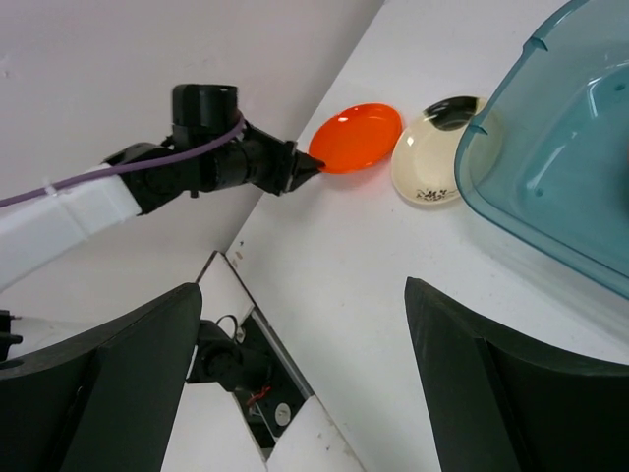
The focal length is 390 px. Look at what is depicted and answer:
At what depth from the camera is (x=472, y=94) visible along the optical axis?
50.6 centimetres

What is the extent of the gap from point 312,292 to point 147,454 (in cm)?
49.2

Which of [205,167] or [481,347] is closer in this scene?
[481,347]

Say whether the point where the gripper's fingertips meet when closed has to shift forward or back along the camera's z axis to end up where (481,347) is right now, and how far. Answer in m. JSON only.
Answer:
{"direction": "back", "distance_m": 0.067}

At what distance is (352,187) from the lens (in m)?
0.61

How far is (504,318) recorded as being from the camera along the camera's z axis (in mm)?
390

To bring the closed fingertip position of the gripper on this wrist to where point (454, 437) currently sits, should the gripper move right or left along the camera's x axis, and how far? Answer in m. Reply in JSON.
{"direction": "right", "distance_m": 0.040}

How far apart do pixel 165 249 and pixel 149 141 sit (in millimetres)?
218

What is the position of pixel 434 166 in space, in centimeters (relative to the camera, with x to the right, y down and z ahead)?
(15.5, -9.4, 50.7)

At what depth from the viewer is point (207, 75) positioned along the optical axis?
2.184 ft

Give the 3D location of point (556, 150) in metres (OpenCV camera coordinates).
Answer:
(0.255, -0.093, 0.407)

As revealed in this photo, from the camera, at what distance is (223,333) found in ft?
1.76

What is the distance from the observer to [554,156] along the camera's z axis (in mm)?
407

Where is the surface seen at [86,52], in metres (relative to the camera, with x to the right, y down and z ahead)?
(-0.339, -0.275, 0.567)

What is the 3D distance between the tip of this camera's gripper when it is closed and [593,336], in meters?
0.32

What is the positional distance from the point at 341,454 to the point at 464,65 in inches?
21.00

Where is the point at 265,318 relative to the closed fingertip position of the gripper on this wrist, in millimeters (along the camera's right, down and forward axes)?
(-80, 113, 503)

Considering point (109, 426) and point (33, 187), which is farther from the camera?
point (33, 187)

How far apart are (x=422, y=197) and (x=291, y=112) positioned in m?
0.39

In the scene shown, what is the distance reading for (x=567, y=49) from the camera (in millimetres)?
376

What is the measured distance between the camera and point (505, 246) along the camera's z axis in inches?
16.25

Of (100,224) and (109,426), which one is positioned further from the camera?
(100,224)

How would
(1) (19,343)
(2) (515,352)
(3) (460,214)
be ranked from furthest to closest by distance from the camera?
(3) (460,214) → (1) (19,343) → (2) (515,352)

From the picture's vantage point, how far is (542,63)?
383 millimetres

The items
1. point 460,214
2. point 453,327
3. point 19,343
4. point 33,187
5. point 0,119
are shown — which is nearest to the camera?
point 453,327

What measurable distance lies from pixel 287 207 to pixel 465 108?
341mm

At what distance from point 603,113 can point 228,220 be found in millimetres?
646
